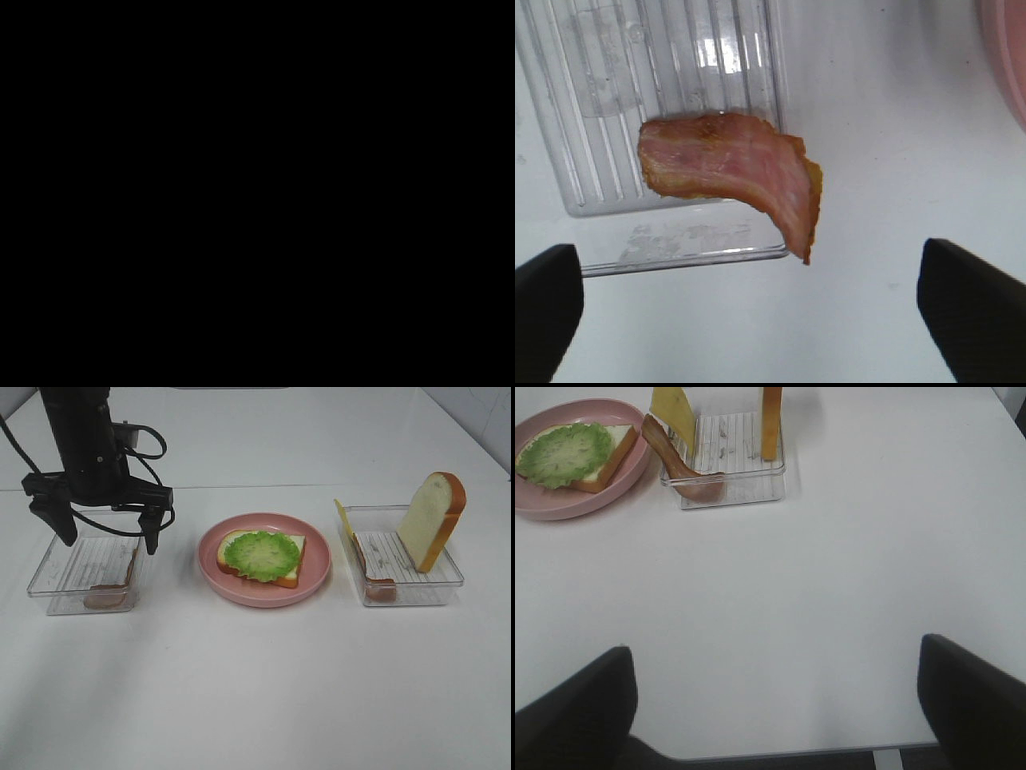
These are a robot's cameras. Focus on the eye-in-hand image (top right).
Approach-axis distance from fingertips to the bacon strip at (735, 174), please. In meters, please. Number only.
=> 0.099
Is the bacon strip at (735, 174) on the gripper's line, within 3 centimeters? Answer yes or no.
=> Yes
